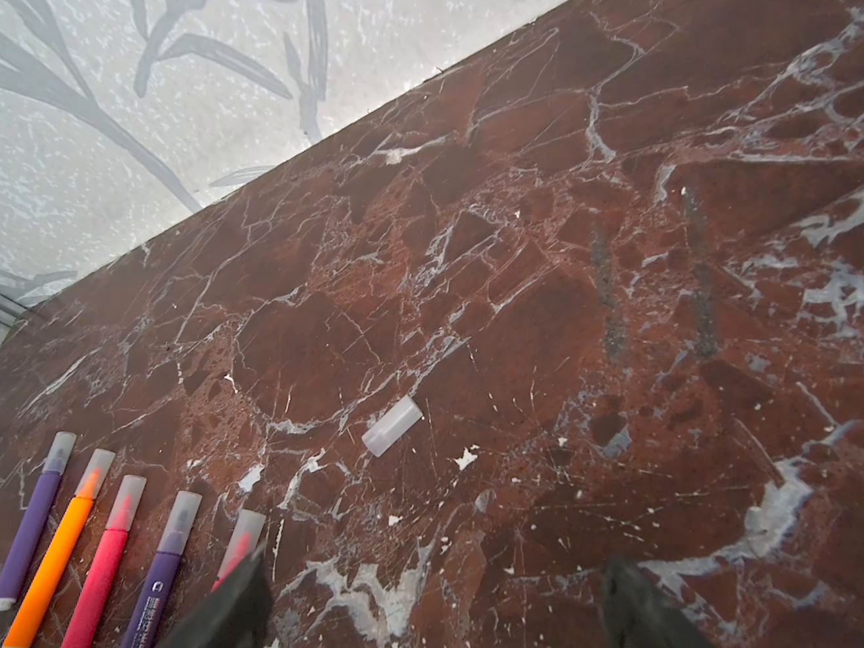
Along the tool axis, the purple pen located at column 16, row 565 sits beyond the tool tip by 167 mm.
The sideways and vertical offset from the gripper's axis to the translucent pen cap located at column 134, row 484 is 230 mm left and 166 mm down.
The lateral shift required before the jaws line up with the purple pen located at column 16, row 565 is 332 mm left.
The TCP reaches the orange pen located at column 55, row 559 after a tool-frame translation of 286 mm left, 211 mm down and 158 mm forward.
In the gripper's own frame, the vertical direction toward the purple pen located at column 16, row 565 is down.
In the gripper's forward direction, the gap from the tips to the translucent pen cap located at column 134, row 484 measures 186 mm.
